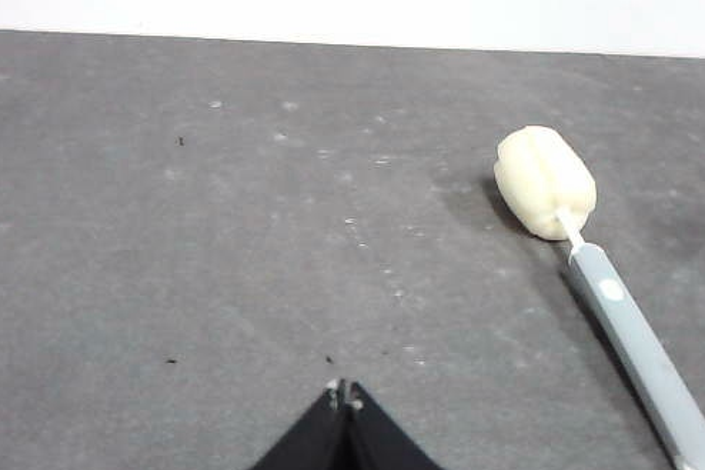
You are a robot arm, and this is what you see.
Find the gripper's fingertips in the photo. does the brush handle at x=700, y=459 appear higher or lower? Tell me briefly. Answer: In the photo, the brush handle at x=700, y=459 appears lower than the gripper's fingertips.
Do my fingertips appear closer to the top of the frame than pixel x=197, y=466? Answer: Yes.
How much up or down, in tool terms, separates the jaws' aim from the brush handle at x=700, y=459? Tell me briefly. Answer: Should be 9 centimetres down.
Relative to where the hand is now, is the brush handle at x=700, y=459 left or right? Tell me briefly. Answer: Easy: right.
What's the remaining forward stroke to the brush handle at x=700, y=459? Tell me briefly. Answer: The brush handle at x=700, y=459 is 11 centimetres ahead.
